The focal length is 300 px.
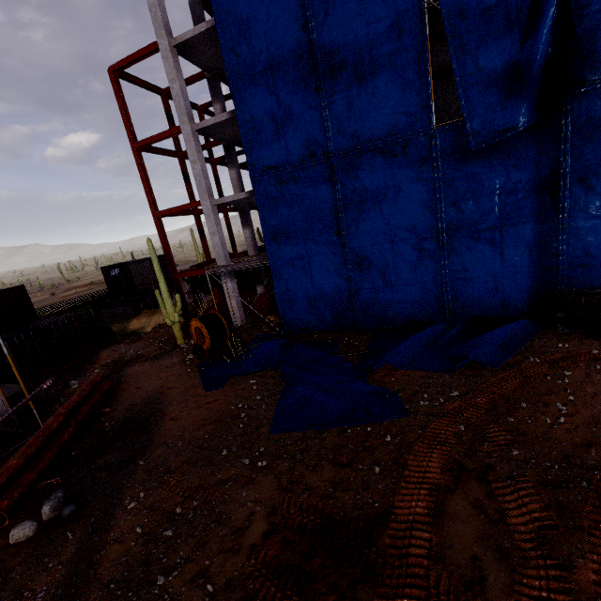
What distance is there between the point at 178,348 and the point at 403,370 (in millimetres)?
12547

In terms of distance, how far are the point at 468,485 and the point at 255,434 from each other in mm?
5439

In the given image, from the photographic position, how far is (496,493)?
19.0 feet

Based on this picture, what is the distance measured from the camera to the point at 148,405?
11727 mm

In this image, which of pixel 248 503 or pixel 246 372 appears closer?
pixel 248 503

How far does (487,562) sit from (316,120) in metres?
14.2

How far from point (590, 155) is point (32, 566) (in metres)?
19.0

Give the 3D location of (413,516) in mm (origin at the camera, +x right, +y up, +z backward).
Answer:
(2123, -4043, -5637)

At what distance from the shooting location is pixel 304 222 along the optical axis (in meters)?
14.1

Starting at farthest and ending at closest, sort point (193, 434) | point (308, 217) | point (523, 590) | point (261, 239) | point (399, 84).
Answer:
point (261, 239)
point (308, 217)
point (399, 84)
point (193, 434)
point (523, 590)

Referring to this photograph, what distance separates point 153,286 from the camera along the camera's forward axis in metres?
26.9

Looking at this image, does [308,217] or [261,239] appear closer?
[308,217]

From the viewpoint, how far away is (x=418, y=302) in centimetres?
1352

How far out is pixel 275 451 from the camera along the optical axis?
26.2 feet

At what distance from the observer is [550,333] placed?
36.0 ft

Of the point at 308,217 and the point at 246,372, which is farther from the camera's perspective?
the point at 308,217

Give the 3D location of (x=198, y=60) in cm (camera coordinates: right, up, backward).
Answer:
(-585, 1377, -1725)

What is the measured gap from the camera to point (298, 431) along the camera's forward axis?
8.55 meters

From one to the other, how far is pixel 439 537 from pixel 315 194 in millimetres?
12277

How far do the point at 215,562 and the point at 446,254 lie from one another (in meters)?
12.4

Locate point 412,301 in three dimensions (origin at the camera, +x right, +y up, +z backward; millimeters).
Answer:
(5073, -64, -13586)

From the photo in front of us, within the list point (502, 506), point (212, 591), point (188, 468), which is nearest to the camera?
point (212, 591)

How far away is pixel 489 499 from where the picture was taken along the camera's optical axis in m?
5.74
